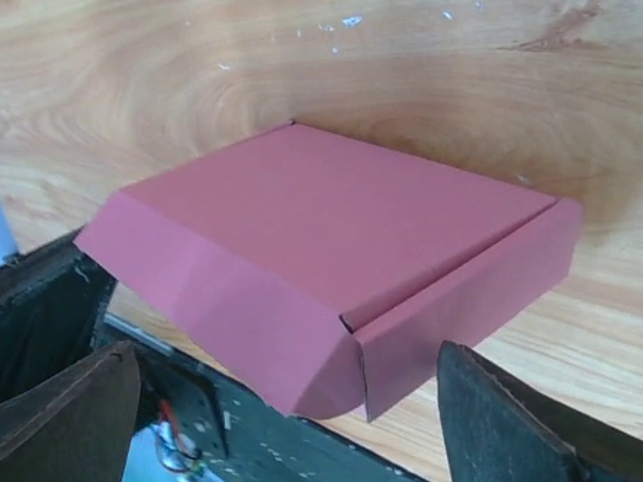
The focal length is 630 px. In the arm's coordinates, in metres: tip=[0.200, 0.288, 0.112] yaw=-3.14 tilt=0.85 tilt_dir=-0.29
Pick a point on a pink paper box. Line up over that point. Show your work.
Pink paper box: at (330, 254)
Where the gripper would land: (262, 359)
Gap right in the image ≈ -0.005 m, ignoring height (the point only appears right of the landing spot because of the viewpoint)
Gap up in the image ≈ 0.014 m
Image right, in the arm's axes = (cos(yaw), sin(yaw)) = (cos(-3.14), sin(-3.14)) = (-1.000, -0.002)
Image up, in the arm's axes = (-sin(yaw), cos(yaw)) = (0.002, -1.000)
Move = gap right × image right + gap up × image up = -0.005 × (-1.000, -0.002) + 0.014 × (0.002, -1.000) = (0.005, -0.014) m
Target = tip + move = (0.200, 0.288) + (0.005, -0.014) = (0.205, 0.274) m
Distance to move = √(0.005² + (-0.014)²) = 0.015 m
Lined up to begin with (within 0.02 m)? 0.015 < 0.02, so yes
